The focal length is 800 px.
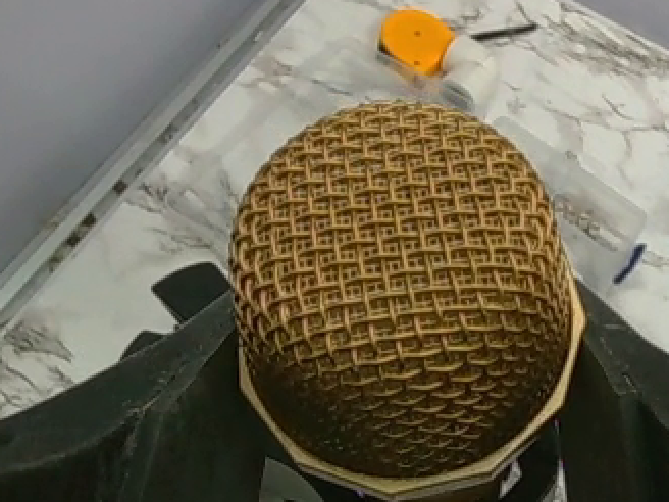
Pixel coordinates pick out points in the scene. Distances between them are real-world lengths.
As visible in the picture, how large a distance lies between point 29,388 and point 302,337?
1.389ft

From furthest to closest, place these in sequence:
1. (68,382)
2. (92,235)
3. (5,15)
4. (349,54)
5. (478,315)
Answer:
(349,54), (92,235), (68,382), (5,15), (478,315)

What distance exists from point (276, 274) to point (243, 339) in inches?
0.43

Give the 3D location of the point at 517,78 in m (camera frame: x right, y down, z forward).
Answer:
(0.151, -0.143, 0.642)

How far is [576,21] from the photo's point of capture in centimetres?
68.1

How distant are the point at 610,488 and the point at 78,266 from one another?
18.85 inches

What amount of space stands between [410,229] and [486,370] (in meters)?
0.02

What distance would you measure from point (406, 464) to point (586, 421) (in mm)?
26

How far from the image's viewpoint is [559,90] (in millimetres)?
641

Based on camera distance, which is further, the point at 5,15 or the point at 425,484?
the point at 5,15

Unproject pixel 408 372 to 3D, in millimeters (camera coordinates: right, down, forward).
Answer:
(10, 16, 108)

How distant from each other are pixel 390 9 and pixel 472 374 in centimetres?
59.3

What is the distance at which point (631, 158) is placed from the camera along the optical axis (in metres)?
0.62

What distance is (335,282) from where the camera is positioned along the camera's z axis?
11.3 cm

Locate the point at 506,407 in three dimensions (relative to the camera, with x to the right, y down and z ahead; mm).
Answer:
(24, 22, 112)

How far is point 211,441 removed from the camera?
0.363 feet

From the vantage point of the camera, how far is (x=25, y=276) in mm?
536

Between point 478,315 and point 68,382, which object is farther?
point 68,382

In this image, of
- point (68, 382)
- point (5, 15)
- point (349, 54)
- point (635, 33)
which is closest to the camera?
point (5, 15)

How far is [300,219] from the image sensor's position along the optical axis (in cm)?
11.8

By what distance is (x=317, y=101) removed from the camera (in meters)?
0.61

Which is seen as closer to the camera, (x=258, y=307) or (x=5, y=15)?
(x=258, y=307)

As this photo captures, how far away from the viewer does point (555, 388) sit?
115 millimetres
